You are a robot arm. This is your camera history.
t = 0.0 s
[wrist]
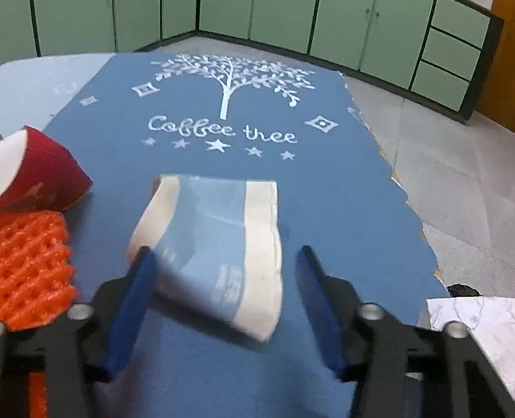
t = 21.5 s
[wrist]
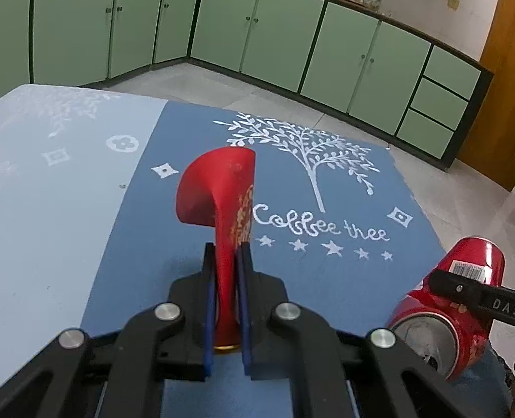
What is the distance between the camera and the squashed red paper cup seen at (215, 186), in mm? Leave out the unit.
119
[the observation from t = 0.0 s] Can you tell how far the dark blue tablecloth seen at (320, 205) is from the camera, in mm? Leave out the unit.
212
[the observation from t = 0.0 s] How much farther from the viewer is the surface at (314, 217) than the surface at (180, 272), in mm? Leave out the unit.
75
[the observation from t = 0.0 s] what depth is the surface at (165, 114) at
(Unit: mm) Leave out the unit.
267
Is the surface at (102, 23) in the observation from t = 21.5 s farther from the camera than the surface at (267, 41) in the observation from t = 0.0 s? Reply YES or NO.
NO.
